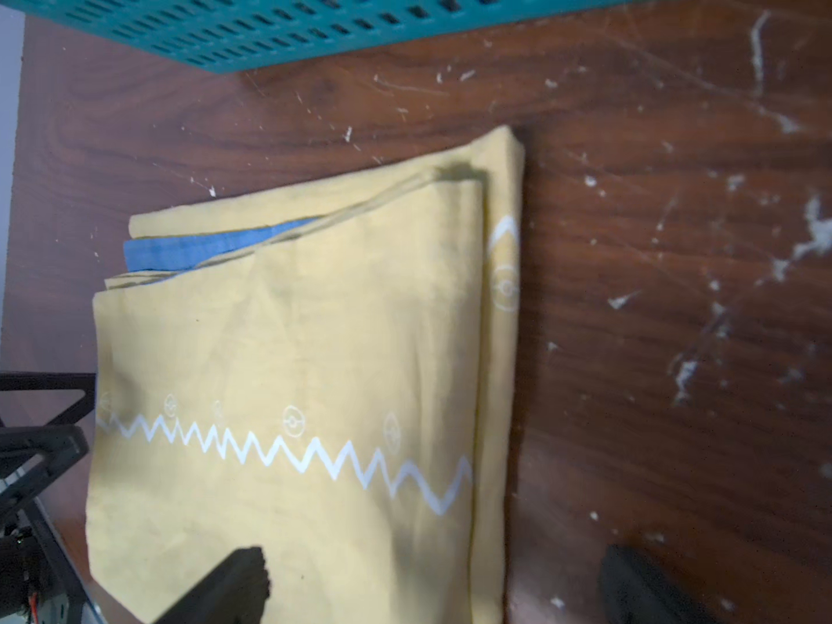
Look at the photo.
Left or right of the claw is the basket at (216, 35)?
left
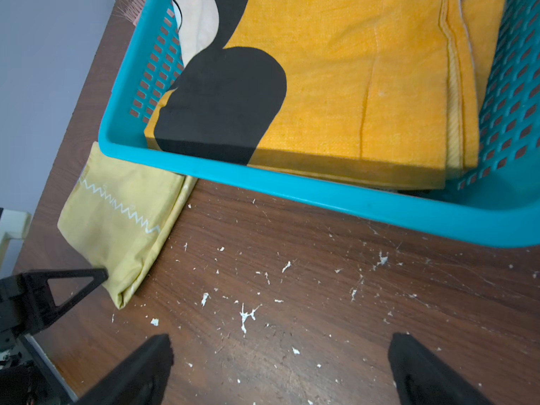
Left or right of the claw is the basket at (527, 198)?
right
